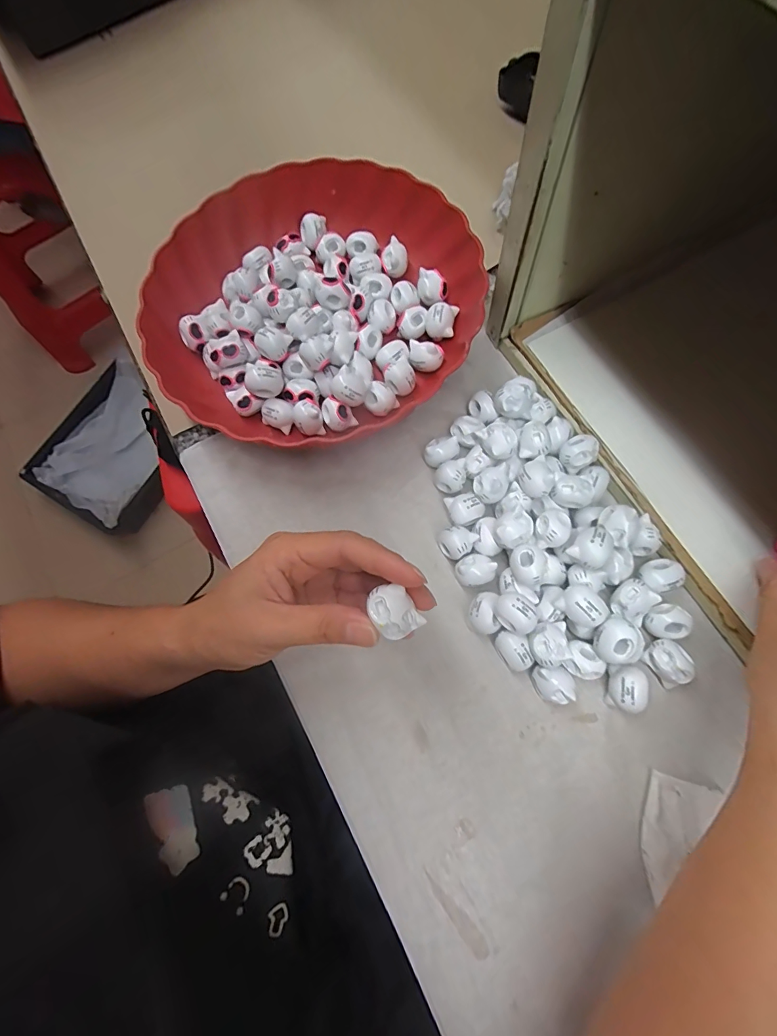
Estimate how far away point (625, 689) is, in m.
0.241
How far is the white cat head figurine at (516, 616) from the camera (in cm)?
25.3
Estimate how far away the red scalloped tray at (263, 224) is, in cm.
32.8
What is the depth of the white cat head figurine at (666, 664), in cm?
25.2
